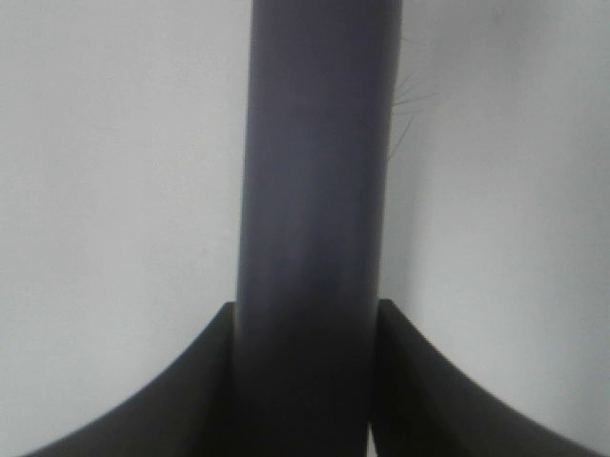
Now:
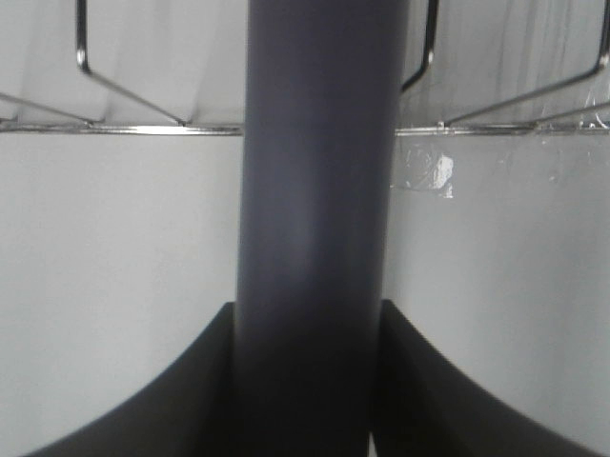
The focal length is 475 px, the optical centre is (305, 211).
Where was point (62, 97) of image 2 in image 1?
out of view
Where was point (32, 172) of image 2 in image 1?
out of view
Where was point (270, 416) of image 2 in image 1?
moved
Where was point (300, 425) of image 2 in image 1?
moved
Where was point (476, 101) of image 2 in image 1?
out of view
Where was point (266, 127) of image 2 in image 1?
moved
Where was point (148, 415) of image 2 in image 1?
on the gripper
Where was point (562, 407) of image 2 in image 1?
[575, 151]
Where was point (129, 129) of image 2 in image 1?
out of view
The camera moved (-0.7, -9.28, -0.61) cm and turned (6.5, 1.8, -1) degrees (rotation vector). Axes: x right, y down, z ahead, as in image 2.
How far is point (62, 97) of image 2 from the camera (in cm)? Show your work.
Same point in image 1: out of view, so can't triangulate
Depth by eye ≈ 20.2 cm
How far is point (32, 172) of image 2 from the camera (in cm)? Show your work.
Same point in image 1: out of view, so can't triangulate
Depth by eye ≈ 20.6 cm
